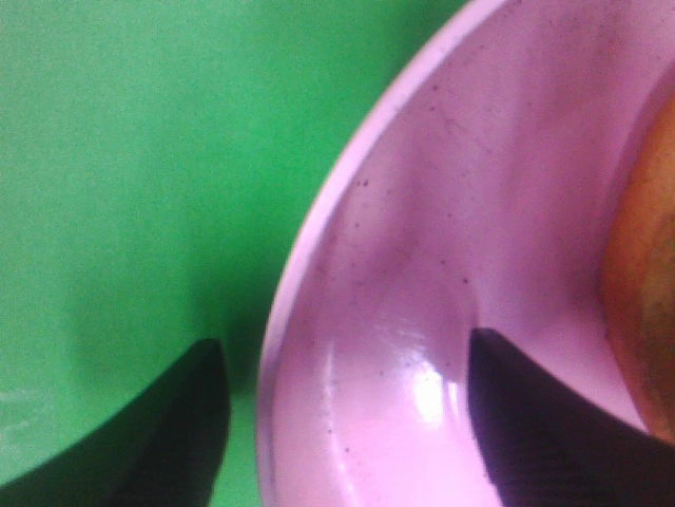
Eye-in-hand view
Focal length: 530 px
camera-to-surface at <331, 401> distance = 123 mm
the pink plate seen at <421, 211> distance to camera = 114 mm
the surface at <512, 289> depth estimate = 122 mm
